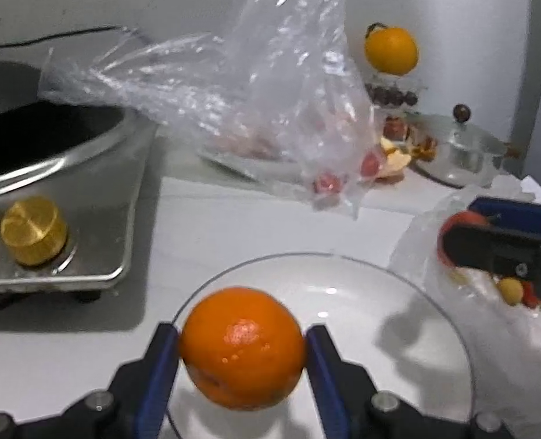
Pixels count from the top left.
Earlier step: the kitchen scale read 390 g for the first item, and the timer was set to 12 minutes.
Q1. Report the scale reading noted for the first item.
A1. The scale read 390 g for the first item.

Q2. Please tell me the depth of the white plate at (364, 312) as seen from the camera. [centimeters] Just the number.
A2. 23.7

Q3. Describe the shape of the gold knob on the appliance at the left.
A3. The gold knob is round, like a short cylinder.

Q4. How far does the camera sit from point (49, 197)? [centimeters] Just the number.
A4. 21.8

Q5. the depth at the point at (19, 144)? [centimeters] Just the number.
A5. 26.3

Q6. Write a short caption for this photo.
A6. A gripper holds an orange fruit over a plate on a white kitchen counter.

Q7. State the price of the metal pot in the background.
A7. The photo doesn't show what the metal pot cost, so I can't tell.

